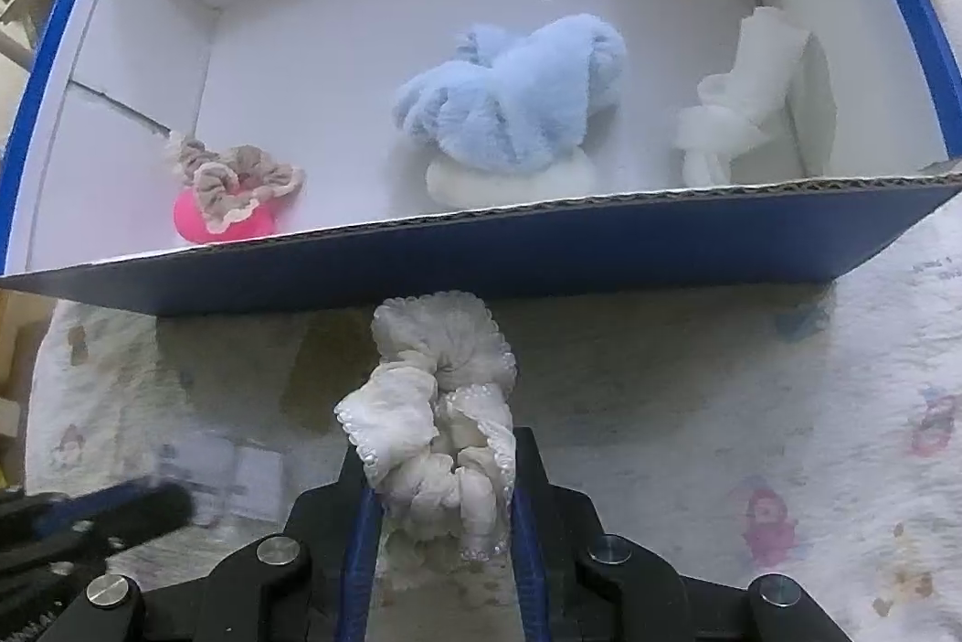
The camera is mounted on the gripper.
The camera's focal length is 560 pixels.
Treating the image as a 2D array with row 0 at the bottom, is the white scrunchie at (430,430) in a higher-numbered row than the pink ball? -> no
A point one quarter of the way from the white scrunchie toward the pink ball lies on which side of the white scrunchie, left or right? -> left
To drag the pink ball away from the centre of the photo, which way should it be pulled, left or right? -> left
